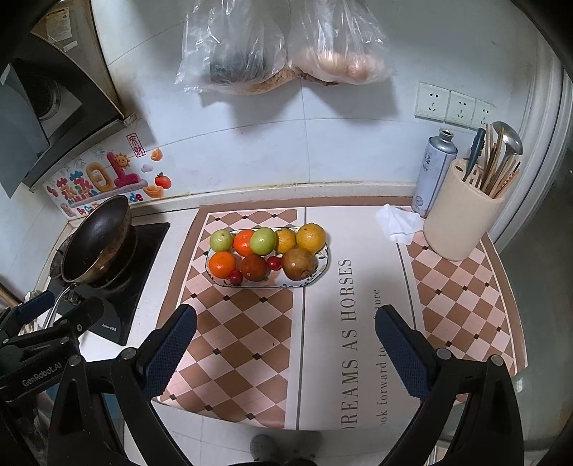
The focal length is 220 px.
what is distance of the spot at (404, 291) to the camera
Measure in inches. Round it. 16 inches or so.
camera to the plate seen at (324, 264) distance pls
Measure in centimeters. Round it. About 46 centimeters from the camera.
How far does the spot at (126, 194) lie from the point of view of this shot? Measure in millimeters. 640 millimeters, roughly.
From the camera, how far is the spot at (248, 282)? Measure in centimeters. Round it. Its depth is about 46 centimeters.
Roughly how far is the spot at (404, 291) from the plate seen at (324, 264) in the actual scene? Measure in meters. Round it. Straight line: 0.19 meters.
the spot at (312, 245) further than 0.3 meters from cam yes
